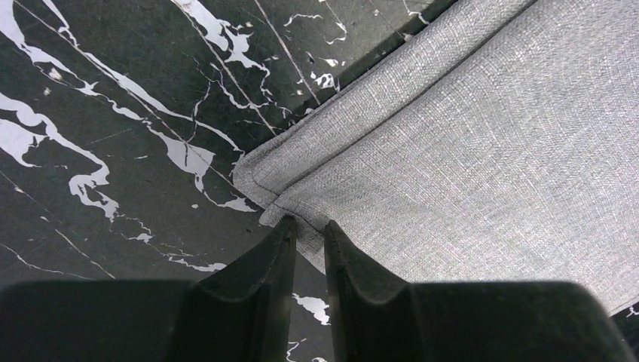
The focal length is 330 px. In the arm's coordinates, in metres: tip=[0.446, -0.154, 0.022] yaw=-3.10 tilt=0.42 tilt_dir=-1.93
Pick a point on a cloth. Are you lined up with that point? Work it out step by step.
Cloth: at (464, 160)
Going straight down, the gripper lands at: (308, 221)
Offset right in the image ≈ 0.071 m
Offset up in the image ≈ 0.027 m
Image right, in the arm's axes = (cos(yaw), sin(yaw)) = (cos(-3.10), sin(-3.10)) = (-0.999, -0.042)
Image up, in the arm's axes = (-sin(yaw), cos(yaw)) = (0.042, -0.999)
Move = offset right × image right + offset up × image up = 0.071 × (-0.999, -0.042) + 0.027 × (0.042, -0.999) = (-0.070, -0.030) m
New position = tip + move = (0.446, -0.154) + (-0.070, -0.030) = (0.376, -0.184) m
Distance to move = √((-0.070)² + (-0.030)²) = 0.076 m
Lined up (within 0.02 m)? 0.076 ≥ 0.02, so no
